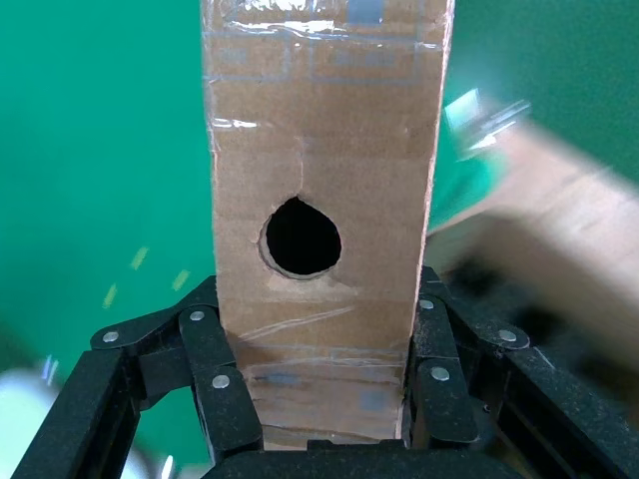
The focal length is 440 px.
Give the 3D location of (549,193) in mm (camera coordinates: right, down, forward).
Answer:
(254, -51, 489)

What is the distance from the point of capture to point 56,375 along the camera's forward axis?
0.548 metres

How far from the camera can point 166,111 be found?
529 mm

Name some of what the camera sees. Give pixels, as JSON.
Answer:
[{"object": "box", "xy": [323, 149]}]

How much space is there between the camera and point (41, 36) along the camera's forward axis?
54.6cm

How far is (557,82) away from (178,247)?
0.474m

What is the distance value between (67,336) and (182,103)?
33.1 cm

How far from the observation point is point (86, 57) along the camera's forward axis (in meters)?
0.540

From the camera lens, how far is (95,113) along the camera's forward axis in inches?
21.19

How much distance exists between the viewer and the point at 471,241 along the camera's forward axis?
1.626ft

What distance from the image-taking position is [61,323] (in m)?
0.544

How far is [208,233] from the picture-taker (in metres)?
0.524

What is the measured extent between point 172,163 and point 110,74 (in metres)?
0.140

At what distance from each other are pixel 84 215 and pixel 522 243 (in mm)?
527

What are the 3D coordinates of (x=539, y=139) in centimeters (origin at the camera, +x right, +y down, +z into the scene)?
(24.4, -11.1, 49.0)
